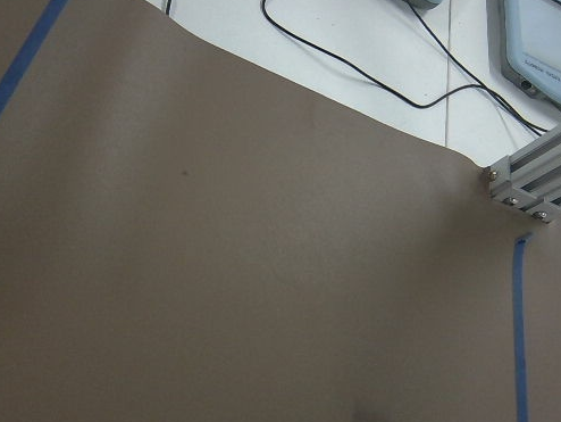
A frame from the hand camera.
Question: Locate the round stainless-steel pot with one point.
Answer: This photo doesn't show any round stainless-steel pot.

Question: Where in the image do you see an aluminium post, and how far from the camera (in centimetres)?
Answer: (x=554, y=165), 40.8 cm

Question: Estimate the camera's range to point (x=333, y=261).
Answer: 36.6 cm

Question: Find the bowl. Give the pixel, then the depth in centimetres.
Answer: There isn't a bowl in this view.

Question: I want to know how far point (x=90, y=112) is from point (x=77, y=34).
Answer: 6.2 cm

